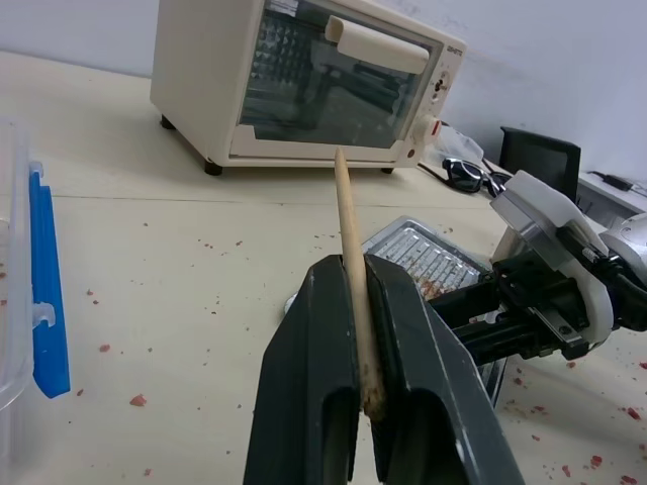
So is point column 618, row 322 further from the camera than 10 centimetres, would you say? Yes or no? Yes
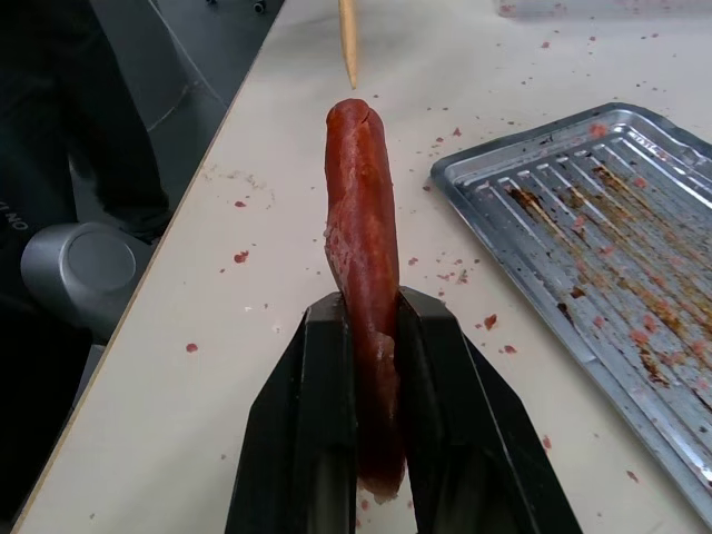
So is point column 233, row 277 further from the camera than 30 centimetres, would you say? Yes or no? No
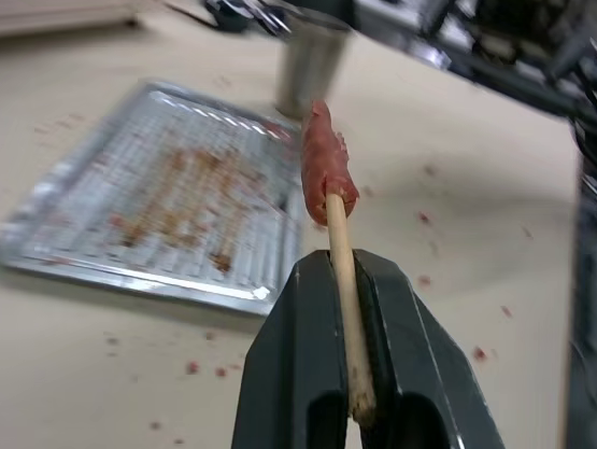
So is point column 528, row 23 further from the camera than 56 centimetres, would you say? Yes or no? No
